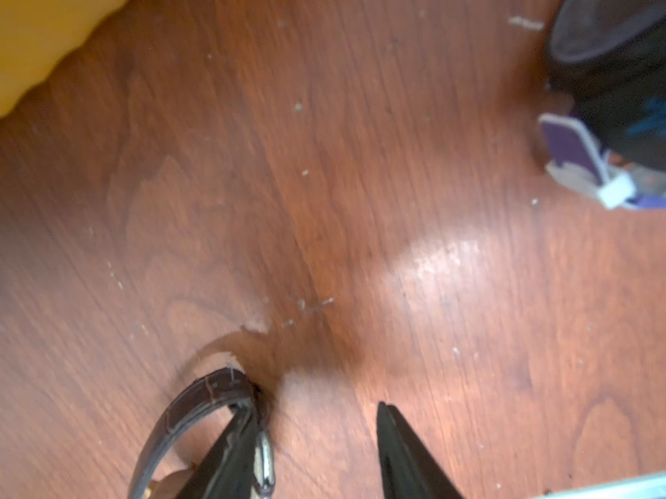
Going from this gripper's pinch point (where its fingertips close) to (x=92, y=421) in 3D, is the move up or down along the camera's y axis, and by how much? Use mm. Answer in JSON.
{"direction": "down", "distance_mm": 22}

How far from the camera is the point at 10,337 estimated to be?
0.362 feet

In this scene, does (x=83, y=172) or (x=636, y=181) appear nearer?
(x=636, y=181)

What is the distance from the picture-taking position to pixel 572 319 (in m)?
0.107

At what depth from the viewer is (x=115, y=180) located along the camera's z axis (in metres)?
0.094

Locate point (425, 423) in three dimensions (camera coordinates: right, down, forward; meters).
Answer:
(0.039, 0.070, 0.121)

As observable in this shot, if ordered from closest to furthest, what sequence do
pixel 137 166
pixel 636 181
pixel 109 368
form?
pixel 636 181
pixel 137 166
pixel 109 368

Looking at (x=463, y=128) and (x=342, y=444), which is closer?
(x=463, y=128)

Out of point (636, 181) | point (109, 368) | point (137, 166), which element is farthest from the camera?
point (109, 368)

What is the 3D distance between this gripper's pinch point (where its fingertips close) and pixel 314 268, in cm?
4.6

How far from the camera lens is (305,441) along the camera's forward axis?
124 millimetres

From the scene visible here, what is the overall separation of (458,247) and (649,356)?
0.086 m

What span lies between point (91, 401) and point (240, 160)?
12.3 cm

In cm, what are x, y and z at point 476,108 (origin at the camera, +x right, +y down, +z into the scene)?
(4.3, -4.0, 8.8)

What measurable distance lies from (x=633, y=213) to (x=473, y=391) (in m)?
0.080

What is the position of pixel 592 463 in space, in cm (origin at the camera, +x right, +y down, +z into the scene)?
(11.3, 8.8, 12.6)

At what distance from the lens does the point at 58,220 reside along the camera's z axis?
9.7cm

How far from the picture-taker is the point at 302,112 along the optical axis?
0.289 ft

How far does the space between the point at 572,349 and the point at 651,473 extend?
0.075m

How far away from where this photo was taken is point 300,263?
0.102 meters

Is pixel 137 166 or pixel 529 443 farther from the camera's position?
pixel 529 443

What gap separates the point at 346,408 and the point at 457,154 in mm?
102

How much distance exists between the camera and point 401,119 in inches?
3.49

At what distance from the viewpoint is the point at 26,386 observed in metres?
0.117

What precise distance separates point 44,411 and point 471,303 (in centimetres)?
19.2

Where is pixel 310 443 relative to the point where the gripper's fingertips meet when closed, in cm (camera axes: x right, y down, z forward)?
(-0.6, 3.0, 3.0)

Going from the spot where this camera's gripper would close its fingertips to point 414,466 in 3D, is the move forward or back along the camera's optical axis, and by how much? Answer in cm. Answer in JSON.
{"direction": "back", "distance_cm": 2.9}
